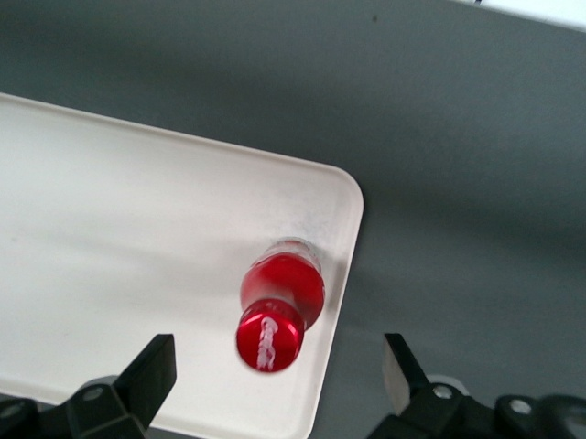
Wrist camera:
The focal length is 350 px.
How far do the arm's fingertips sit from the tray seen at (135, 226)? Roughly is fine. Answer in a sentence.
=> The tray is located 22 cm from the end effector's fingertips.
